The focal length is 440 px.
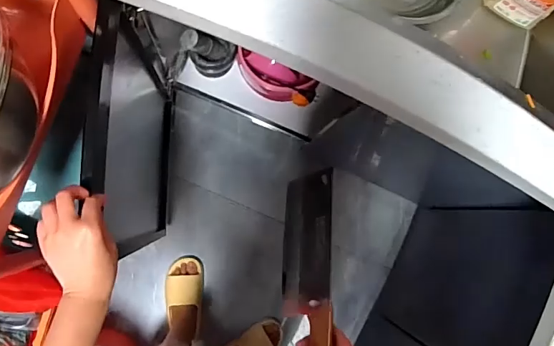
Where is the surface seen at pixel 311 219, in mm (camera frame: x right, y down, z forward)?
(44, 59, 563)

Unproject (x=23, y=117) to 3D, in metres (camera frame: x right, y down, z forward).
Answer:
(-0.303, -0.070, 0.467)

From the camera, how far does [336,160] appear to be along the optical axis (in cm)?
129.5

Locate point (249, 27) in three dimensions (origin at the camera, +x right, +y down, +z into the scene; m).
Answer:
(-0.028, -0.160, 0.468)

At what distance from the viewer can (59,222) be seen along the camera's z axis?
1.379 ft

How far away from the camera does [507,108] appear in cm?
49.7

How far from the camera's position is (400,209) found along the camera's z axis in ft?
4.26

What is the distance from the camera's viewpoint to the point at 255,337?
1181mm

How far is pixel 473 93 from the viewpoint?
491 millimetres

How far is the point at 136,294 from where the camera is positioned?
1.19 metres

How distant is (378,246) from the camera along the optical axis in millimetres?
1266

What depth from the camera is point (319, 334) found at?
0.49m

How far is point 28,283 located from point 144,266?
608 millimetres
